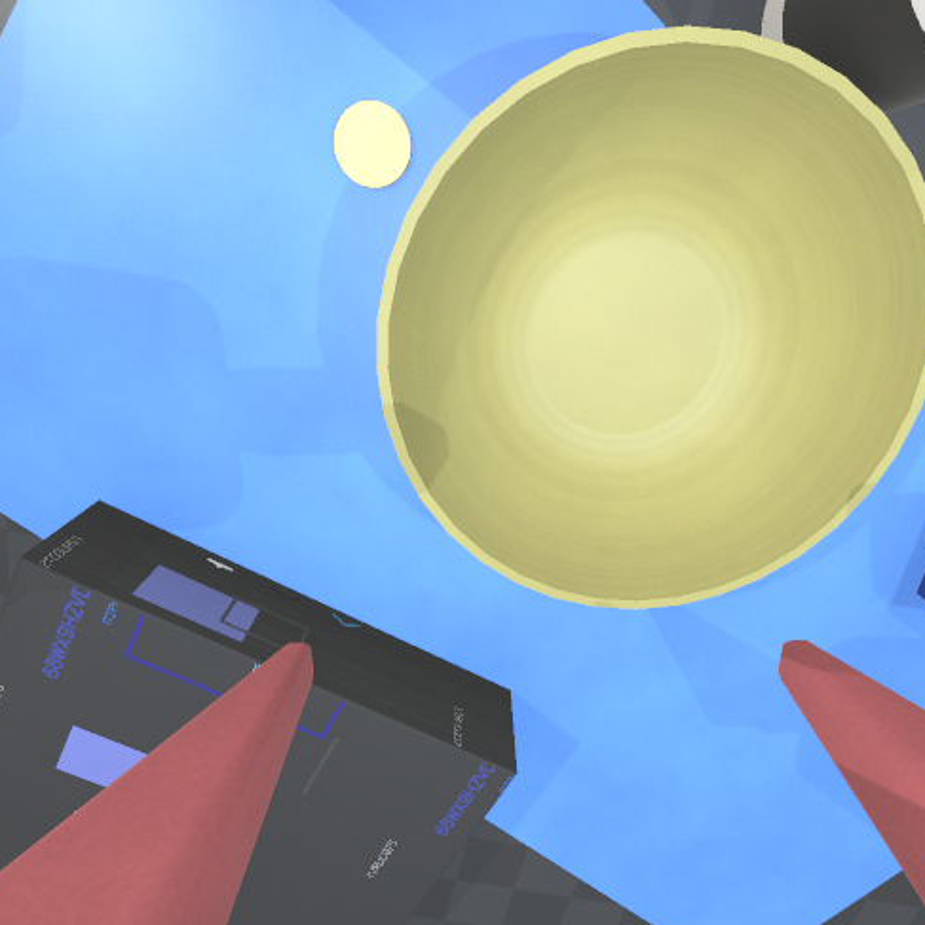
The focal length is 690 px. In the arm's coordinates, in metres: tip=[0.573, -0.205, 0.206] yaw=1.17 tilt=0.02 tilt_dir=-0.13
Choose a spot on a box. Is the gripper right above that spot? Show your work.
Box: pixel (344, 794)
Spot straight below the gripper: (507, 427)
Offset right in the picture ≈ -0.055 m
Offset up in the picture ≈ -0.118 m
Picture right, in the arm's axes = (cos(yaw), sin(yaw)) = (cos(1.17), sin(1.17)) = (0.390, 0.921)
Picture up, in the arm's axes = (-sin(yaw), cos(yaw)) = (-0.921, 0.390)
Move = offset right × picture right + offset up × picture up = -0.055 × (0.390, 0.921) + (-0.118) × (-0.921, 0.390) = (0.087, -0.097) m
New position = tip + move = (0.573, -0.205) + (0.087, -0.097) = (0.660, -0.302) m
Length of the move = √(0.087² + (-0.097)²) = 0.130 m
Lined up (within 0.02 m)? 0.130 ≥ 0.02, so no
